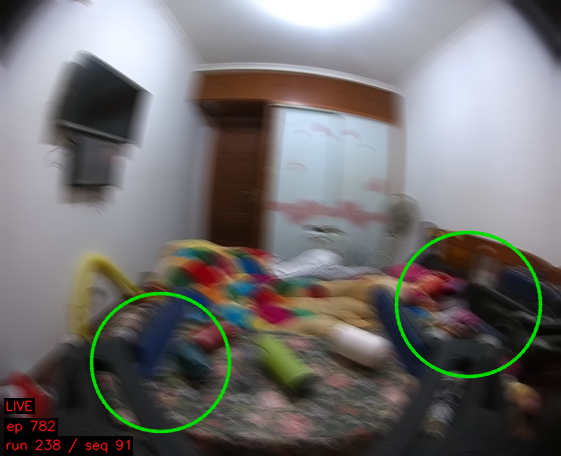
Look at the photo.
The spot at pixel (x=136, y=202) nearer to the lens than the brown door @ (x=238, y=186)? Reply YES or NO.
YES
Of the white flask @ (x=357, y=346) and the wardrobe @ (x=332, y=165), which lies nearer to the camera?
white flask
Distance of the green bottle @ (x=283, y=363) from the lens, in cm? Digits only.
39
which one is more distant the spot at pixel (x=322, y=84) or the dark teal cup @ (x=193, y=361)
spot at pixel (x=322, y=84)
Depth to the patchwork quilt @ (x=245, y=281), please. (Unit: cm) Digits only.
110
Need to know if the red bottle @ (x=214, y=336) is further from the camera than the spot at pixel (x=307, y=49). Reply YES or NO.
NO
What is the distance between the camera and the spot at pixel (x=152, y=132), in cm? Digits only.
153
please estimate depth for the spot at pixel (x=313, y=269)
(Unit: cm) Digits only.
115
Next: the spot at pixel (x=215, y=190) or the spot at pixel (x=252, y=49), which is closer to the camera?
spot at pixel (x=252, y=49)
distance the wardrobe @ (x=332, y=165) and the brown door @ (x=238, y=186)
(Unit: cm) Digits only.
132
